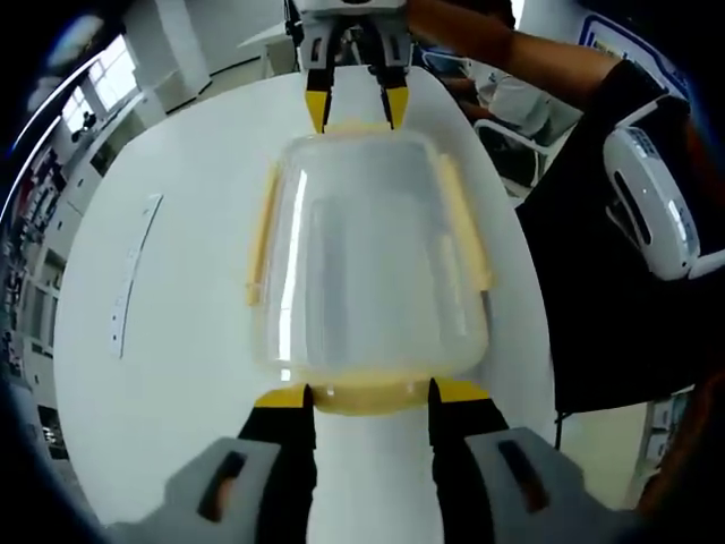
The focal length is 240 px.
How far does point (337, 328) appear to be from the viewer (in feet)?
0.695

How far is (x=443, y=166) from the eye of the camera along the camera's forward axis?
17.0 cm

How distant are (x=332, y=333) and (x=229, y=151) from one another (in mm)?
357

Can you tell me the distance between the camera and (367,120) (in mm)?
337

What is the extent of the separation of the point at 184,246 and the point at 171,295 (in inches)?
2.73

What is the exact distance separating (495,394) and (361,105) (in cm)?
47.3

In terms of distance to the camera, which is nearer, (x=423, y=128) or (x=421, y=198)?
(x=421, y=198)

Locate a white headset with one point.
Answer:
(651, 198)

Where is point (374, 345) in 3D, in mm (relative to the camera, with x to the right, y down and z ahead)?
(5, 65, 206)

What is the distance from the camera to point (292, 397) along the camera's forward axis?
8.8cm

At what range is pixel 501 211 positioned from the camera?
26.1 cm

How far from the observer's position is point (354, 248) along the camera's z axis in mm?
242

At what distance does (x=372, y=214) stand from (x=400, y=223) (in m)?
0.032

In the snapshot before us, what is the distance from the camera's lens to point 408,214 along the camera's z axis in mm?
253

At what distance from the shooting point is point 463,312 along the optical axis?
0.212 meters

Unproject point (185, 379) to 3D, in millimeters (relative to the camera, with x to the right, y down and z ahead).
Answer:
(-204, 119, 188)

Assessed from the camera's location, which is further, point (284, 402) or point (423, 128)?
point (423, 128)
